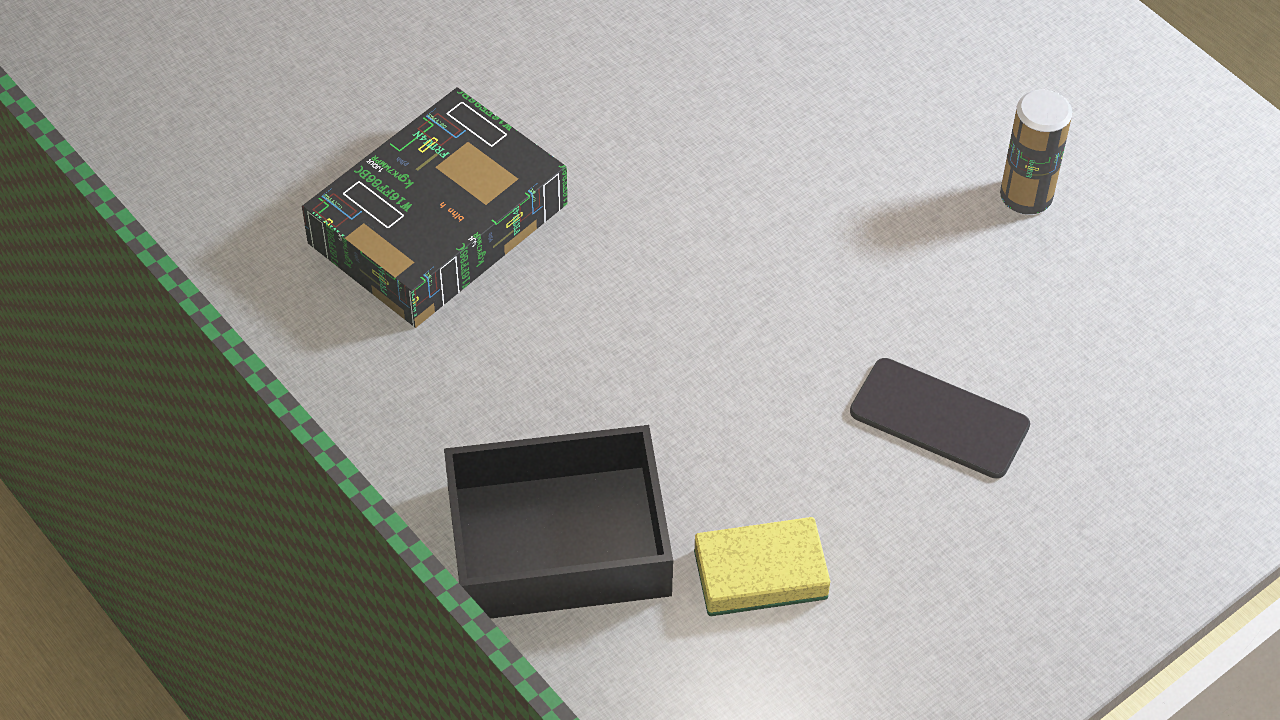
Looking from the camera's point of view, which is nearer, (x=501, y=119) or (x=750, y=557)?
(x=750, y=557)

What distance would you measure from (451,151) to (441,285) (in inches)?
5.80

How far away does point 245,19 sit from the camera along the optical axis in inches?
101.62

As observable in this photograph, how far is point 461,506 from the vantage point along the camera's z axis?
7.303 ft

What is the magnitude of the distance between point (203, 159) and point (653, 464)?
610 mm

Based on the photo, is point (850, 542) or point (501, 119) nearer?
point (850, 542)

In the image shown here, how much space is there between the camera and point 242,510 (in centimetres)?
215.4

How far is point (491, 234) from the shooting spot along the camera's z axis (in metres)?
2.354

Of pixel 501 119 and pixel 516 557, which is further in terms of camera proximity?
pixel 501 119

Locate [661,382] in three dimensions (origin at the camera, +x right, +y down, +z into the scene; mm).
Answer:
(20, 21, 2312)

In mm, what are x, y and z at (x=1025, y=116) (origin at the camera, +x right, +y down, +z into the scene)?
(367, -232, 2332)

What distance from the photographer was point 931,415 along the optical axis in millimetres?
2282

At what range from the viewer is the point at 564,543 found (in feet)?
7.231

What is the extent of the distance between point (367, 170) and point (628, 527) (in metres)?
0.454

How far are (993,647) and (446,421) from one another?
1.787ft

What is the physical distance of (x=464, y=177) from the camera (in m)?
2.380

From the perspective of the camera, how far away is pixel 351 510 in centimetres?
185.6
